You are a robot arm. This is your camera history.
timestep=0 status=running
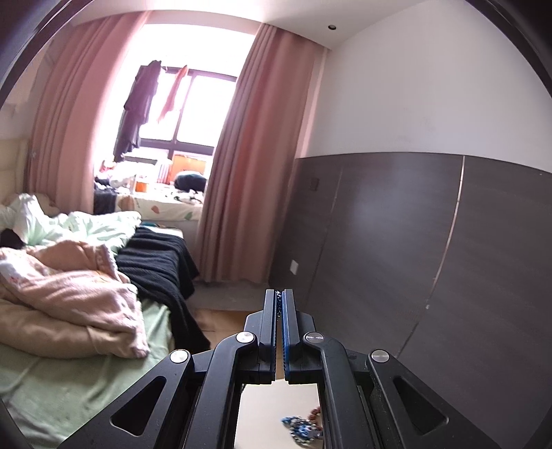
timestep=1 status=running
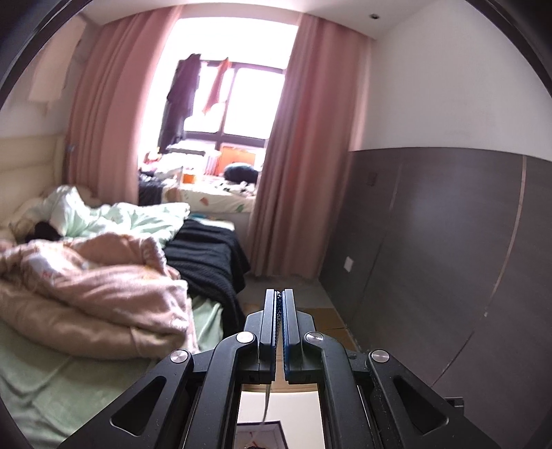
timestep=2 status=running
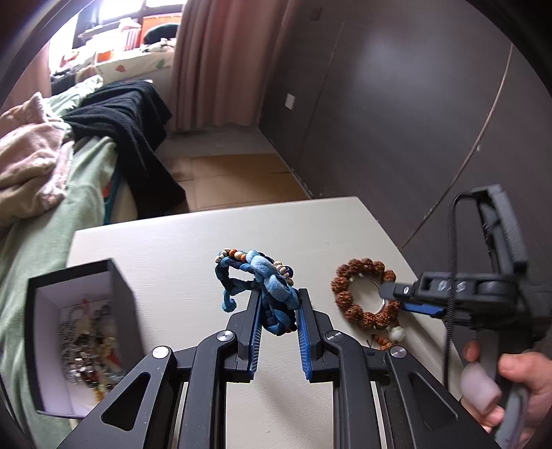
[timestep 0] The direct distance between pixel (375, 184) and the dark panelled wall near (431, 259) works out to 0.45 metres.
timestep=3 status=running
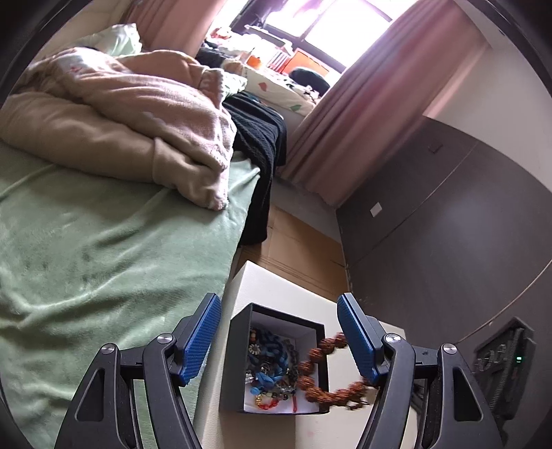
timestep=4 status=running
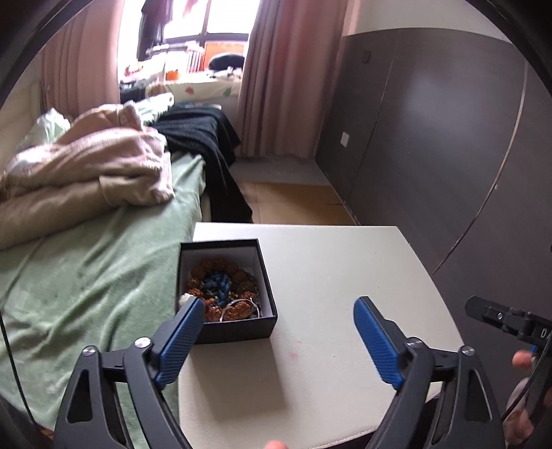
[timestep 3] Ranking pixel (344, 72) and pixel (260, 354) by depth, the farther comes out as pixel (344, 72).
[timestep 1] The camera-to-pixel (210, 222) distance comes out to 1.41 metres.
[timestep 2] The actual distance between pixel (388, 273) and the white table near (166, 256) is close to 0.25 metres.
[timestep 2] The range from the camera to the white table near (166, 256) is 0.20 metres.
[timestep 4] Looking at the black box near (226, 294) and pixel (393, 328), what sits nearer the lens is pixel (393, 328).
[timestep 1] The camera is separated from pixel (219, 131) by 2.24 metres.
